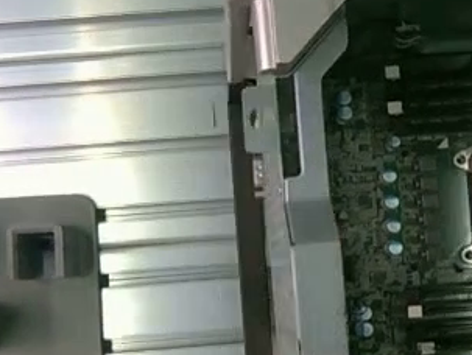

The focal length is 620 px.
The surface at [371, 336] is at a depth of 347 millimetres.
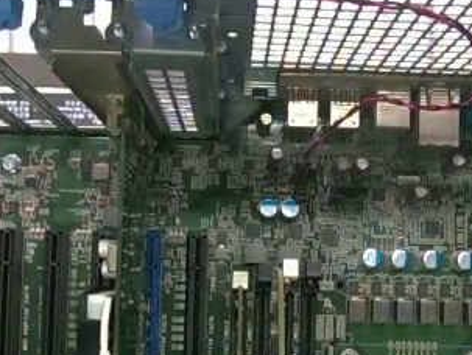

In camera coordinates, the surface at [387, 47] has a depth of 217 millimetres.
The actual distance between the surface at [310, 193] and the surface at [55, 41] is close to 140 millimetres.
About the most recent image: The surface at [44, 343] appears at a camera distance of 262 millimetres.
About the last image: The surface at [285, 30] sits 206 millimetres from the camera.
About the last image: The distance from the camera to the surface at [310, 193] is 275 millimetres.
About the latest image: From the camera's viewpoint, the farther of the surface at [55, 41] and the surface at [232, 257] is the surface at [232, 257].
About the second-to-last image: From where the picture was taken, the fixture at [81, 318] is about 362 millimetres away.
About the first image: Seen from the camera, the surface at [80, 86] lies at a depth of 387 millimetres.
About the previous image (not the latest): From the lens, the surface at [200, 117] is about 384 millimetres away.
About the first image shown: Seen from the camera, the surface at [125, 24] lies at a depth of 392 millimetres.
